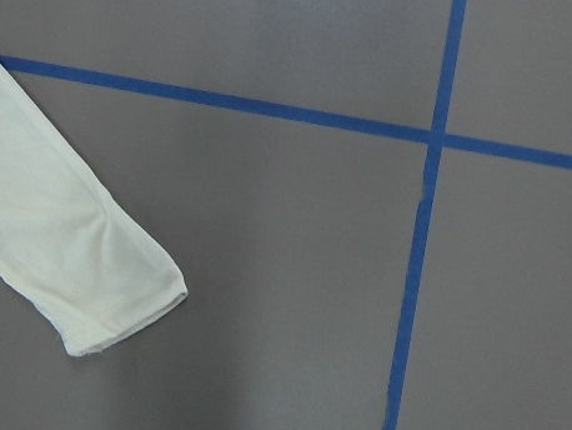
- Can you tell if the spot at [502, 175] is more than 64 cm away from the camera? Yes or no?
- no
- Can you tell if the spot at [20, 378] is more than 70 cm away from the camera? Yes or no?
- no
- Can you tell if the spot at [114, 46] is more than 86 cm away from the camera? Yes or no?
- no
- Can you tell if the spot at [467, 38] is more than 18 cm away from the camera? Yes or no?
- yes
